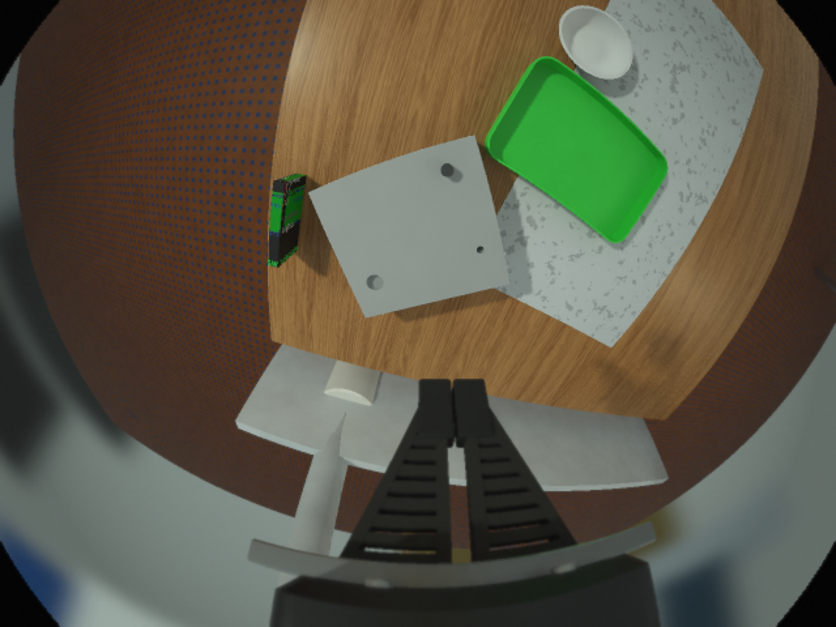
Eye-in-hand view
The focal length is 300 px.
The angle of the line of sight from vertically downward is 34°.
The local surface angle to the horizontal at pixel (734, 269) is 0°.
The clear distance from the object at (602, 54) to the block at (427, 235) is 0.123 m.
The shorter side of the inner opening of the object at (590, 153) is 0.113 m.
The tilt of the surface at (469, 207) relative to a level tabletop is 0°.
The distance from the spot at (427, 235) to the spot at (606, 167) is 0.200 m.
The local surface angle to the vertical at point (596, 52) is 90°.
